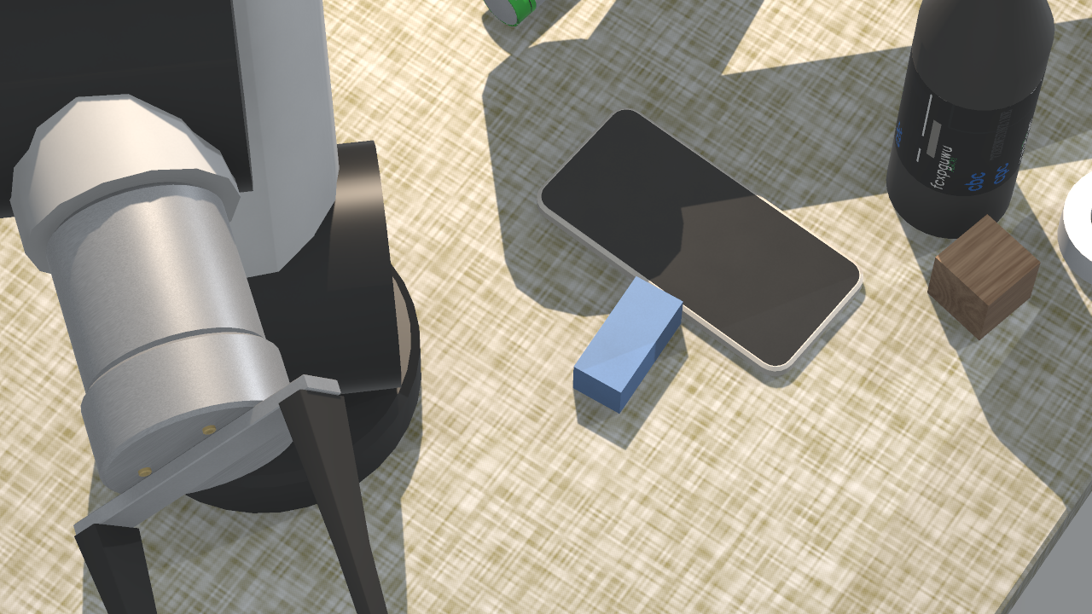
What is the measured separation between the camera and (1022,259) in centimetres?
152.9

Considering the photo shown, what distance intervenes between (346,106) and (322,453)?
17.82 inches

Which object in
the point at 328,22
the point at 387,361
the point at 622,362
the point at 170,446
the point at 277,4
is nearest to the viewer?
the point at 170,446

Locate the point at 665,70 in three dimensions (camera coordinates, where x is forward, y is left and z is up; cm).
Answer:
(161.5, -5.8, 11.4)

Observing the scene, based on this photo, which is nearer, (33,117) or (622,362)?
(33,117)

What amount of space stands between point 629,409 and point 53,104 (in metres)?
0.387

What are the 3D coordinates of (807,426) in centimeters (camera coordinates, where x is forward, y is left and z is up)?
(152.5, -11.9, -5.5)

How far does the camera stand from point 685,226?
156.5cm

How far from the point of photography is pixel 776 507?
4.941ft

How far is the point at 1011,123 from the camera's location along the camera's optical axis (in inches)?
58.58

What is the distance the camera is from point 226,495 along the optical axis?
1484mm

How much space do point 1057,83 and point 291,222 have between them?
1.391ft

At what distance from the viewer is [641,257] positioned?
5.107 feet

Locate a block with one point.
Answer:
(983, 277)

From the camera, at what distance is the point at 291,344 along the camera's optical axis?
4.621ft

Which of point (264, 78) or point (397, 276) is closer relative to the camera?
point (264, 78)

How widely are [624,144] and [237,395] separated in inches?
16.99

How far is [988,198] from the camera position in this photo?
5.068 ft
